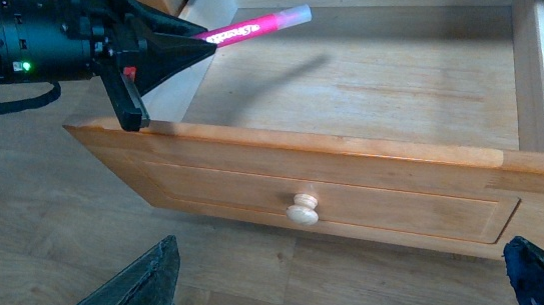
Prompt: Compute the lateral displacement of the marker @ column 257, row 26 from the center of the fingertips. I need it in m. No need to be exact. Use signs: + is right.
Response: -0.05

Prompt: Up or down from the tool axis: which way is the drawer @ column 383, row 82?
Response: down

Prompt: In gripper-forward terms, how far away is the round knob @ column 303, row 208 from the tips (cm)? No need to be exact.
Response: 16

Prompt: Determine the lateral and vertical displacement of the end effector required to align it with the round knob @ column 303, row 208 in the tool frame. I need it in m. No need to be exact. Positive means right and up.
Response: (-0.01, -0.11)

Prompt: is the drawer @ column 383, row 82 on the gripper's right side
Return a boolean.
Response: True

